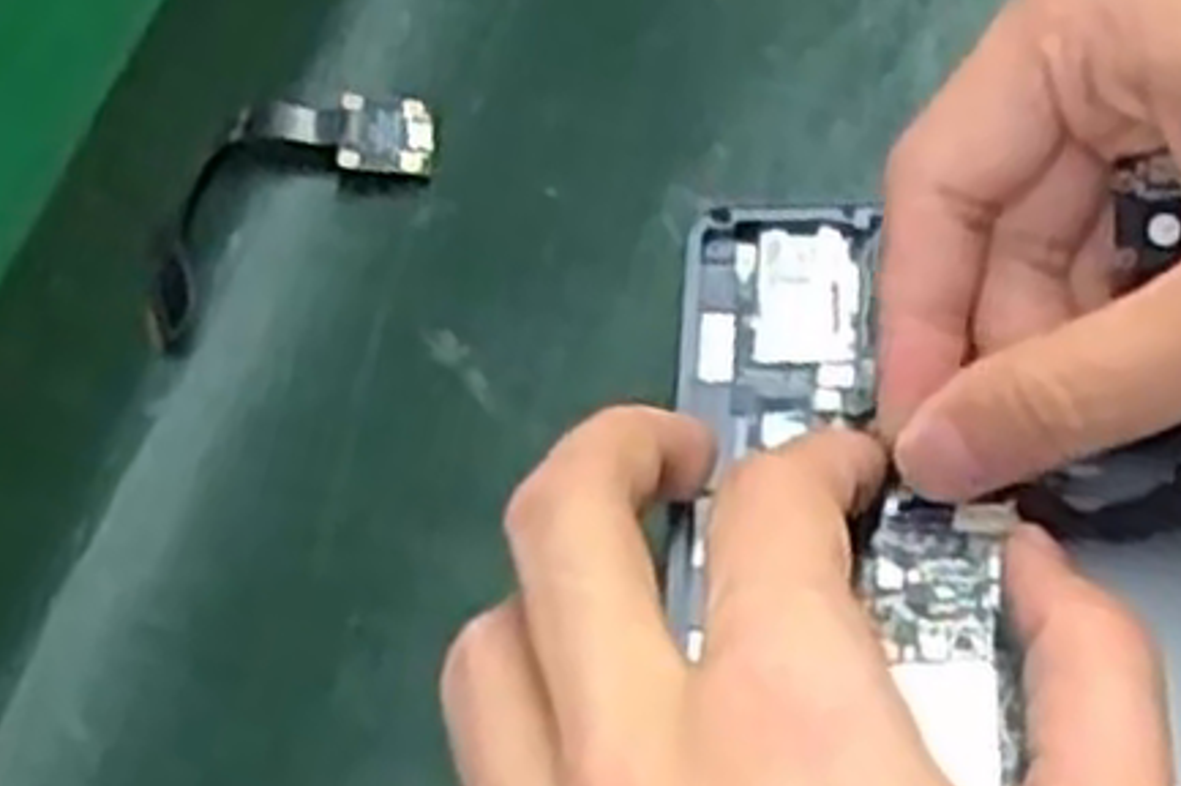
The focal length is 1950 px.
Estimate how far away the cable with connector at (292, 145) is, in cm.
40.2
